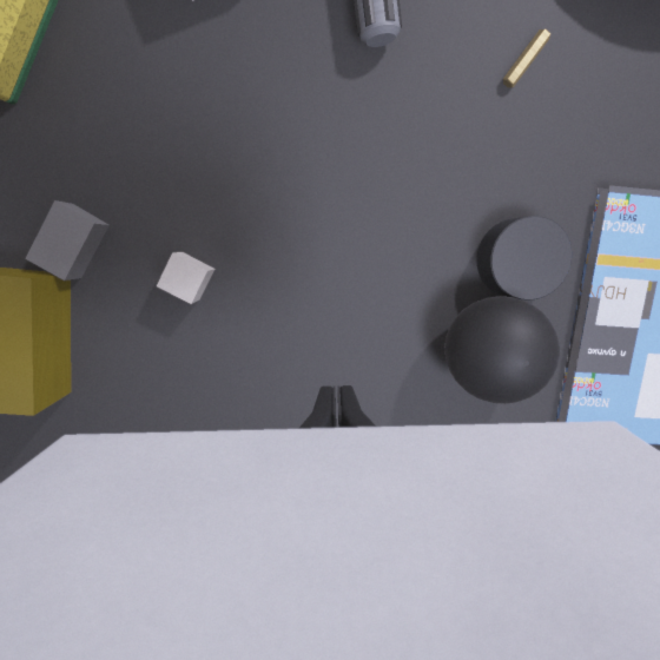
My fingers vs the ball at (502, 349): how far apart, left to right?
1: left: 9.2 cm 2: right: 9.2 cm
2
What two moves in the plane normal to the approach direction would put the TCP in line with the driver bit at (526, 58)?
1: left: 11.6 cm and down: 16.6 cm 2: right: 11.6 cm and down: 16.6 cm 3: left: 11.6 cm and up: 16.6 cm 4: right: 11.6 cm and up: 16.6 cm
4
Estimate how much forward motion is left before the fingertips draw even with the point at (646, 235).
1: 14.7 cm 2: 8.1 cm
1
